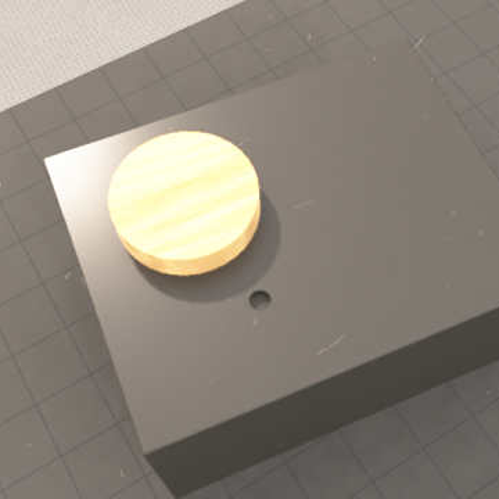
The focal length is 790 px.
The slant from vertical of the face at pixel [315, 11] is 90°.
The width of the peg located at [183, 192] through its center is 4.8 cm.
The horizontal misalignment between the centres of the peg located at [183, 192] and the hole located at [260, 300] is 4.1 cm.
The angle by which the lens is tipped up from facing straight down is 28°.
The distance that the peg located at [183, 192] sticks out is 1.1 cm.
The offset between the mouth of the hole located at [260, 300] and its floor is 0.3 cm.
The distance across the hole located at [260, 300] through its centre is 0.7 cm.
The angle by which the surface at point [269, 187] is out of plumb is 90°.
